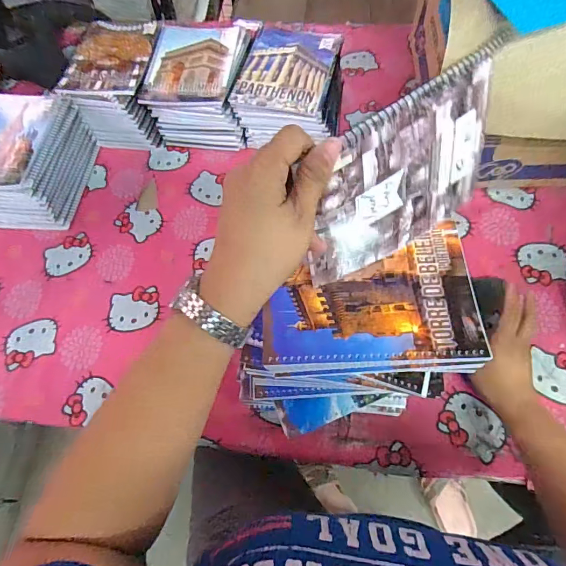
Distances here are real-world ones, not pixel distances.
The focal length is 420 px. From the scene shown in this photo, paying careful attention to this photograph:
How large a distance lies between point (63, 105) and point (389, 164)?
62.7 cm

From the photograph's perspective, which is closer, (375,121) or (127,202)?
(375,121)

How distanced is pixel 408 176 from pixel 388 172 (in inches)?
1.05

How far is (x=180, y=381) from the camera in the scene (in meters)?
0.285

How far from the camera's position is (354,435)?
54.8 centimetres

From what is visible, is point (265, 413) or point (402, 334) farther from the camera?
point (265, 413)

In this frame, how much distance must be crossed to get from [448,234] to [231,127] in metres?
0.475

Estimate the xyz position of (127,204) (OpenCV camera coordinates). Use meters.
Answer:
(-0.276, -0.139, 0.740)

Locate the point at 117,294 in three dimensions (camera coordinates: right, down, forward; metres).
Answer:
(-0.264, 0.018, 0.663)

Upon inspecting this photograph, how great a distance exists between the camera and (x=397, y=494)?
1112 mm

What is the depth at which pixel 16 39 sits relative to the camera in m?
0.871

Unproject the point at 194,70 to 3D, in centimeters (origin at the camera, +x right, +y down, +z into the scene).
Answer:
(-15.3, -36.8, 72.1)

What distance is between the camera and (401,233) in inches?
15.62

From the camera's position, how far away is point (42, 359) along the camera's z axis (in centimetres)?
62.4

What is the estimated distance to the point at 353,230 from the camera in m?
0.357

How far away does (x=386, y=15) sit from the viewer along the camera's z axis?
1539mm

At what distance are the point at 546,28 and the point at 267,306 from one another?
43.4 cm

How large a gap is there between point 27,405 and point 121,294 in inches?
7.90

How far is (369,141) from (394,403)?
328mm

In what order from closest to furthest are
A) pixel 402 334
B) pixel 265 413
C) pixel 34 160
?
1. pixel 402 334
2. pixel 265 413
3. pixel 34 160

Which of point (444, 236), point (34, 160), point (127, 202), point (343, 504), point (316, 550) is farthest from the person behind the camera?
point (343, 504)

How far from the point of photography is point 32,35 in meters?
0.901

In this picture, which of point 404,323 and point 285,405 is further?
point 285,405
